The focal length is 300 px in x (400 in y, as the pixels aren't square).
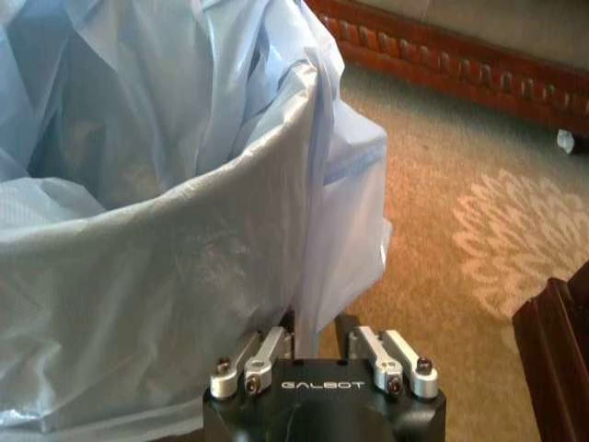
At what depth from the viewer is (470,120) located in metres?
0.724

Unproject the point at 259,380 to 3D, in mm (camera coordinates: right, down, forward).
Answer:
(-15, 46, 119)

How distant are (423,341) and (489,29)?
0.452 metres

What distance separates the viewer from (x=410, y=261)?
1.493 feet

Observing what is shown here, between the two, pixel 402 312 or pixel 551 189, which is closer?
pixel 402 312

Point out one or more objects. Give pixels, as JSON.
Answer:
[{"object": "garbage bag", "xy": [157, 222]}]

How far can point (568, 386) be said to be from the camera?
12.56 inches

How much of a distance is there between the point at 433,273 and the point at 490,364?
0.113 metres

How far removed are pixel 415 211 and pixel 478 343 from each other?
0.189 meters

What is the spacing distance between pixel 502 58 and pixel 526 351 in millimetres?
405

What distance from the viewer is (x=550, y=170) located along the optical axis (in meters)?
0.658

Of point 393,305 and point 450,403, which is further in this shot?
point 393,305

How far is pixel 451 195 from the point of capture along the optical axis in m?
0.557

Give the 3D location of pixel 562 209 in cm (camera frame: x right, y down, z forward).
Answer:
(52.1, -2.6, 58.5)

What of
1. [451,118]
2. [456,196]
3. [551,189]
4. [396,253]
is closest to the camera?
[396,253]

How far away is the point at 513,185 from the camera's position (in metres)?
0.604

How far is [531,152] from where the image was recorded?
0.688 meters

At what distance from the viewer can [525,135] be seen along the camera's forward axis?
722 millimetres
